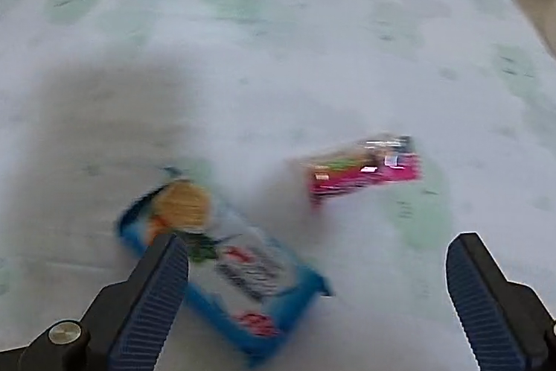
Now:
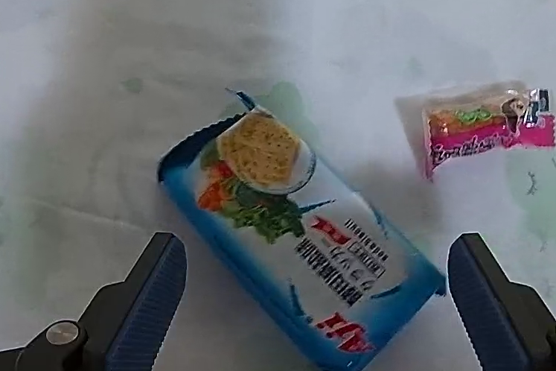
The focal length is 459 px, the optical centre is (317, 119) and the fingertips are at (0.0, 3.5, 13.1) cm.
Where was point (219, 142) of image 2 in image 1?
[157, 203]
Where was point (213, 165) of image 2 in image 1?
[155, 219]
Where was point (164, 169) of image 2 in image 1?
[122, 226]
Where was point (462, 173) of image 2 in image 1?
[340, 208]
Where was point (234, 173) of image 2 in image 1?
[168, 222]
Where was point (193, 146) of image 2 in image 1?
[139, 208]
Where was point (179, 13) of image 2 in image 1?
[118, 112]
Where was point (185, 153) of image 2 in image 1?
[135, 213]
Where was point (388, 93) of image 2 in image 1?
[278, 156]
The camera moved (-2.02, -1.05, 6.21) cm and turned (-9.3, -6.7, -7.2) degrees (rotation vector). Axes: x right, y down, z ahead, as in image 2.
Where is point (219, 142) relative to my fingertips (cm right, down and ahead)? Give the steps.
Match in image 1: (157, 203)
Lens distortion: too large to triangulate
Estimated depth ≈ 14.3 cm
Right of the camera = (x - centre x) × depth / focal length = (219 - 317) × 14.3 / 459 = -3.1 cm
Down from the camera = (y - centre y) × depth / focal length = (142 - 119) × 14.3 / 459 = 0.7 cm
From the fingertips = (right, down, depth) - fingertips = (-3.1, 0.7, 14.3) - (0.0, 3.5, 13.1) = (-3.1, -2.8, 1.2) cm
Between the fingers? no
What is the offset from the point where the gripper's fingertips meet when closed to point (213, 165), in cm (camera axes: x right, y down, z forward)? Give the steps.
Match in image 1: (155, 219)
Lens distortion: too large to triangulate
Estimated depth ≈ 14.1 cm
Right of the camera = (x - centre x) × depth / focal length = (213 - 317) × 14.1 / 459 = -3.2 cm
Down from the camera = (y - centre y) × depth / focal length = (165 - 119) × 14.1 / 459 = 1.4 cm
From the fingertips = (right, down, depth) - fingertips = (-3.2, 1.4, 14.1) - (0.0, 3.5, 13.1) = (-3.2, -2.1, 1.0) cm
Between the fingers? no
